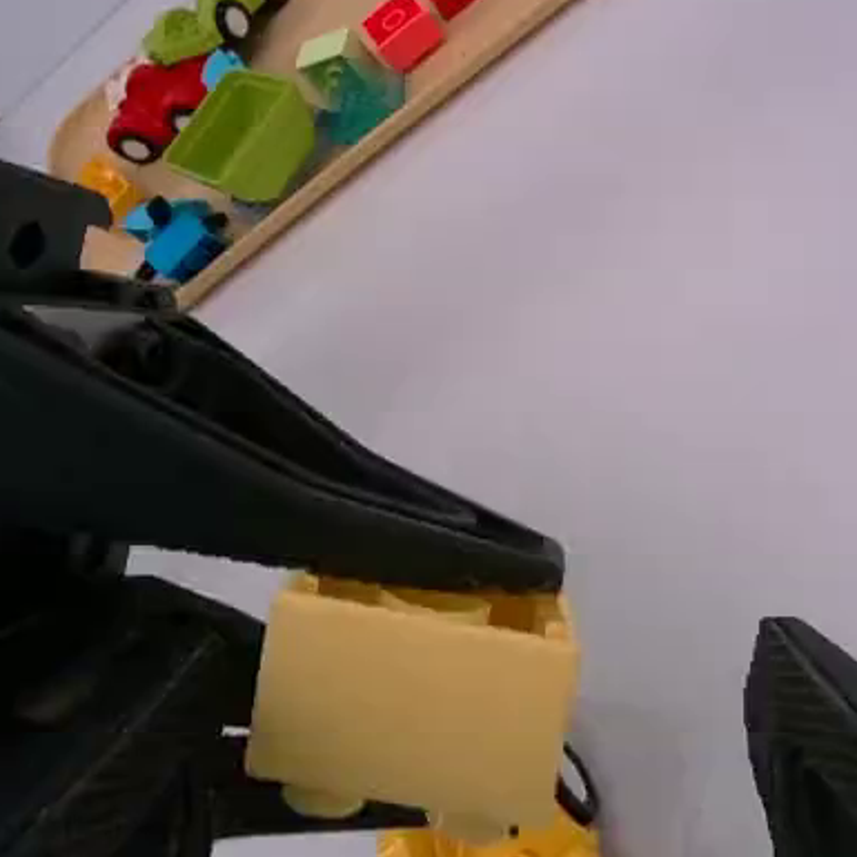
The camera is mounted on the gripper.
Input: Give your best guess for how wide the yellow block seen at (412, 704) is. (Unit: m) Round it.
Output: 0.02
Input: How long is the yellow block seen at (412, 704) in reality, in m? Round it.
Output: 0.03
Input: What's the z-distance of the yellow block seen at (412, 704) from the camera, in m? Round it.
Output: 0.09
